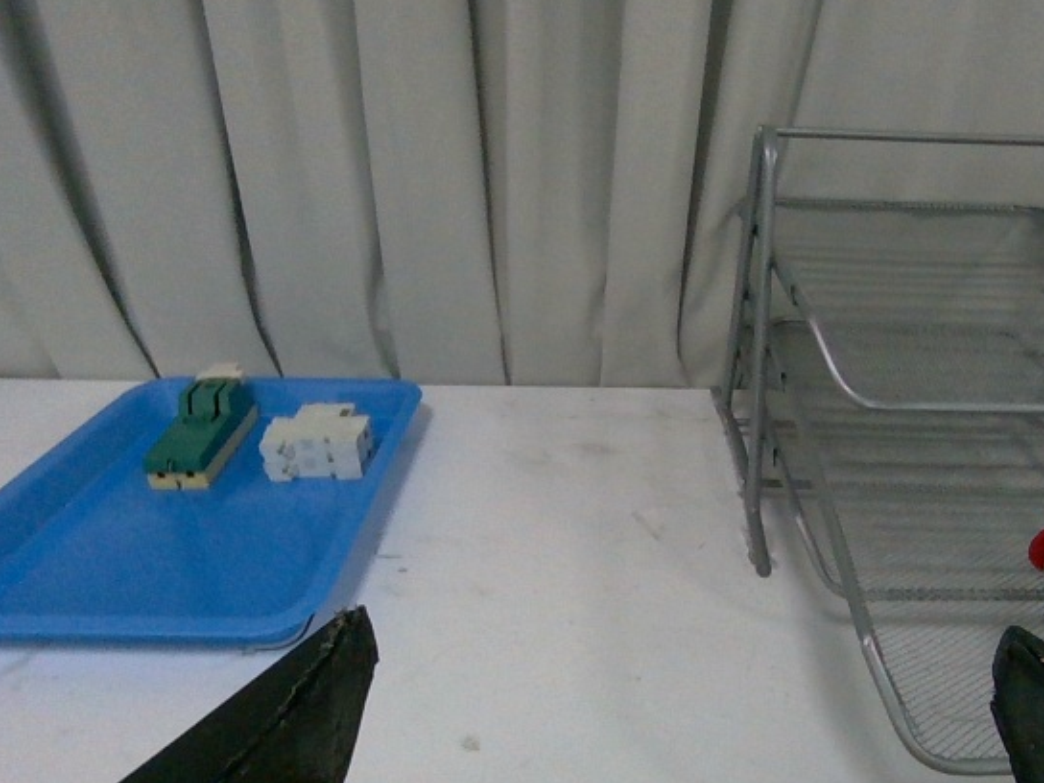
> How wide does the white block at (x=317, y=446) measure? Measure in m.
approx. 0.081 m
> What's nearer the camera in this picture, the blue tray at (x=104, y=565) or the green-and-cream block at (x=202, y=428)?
the blue tray
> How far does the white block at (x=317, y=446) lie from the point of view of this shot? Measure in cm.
approx. 57.8 cm
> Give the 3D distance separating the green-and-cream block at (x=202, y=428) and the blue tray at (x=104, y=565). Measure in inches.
approx. 5.4 in
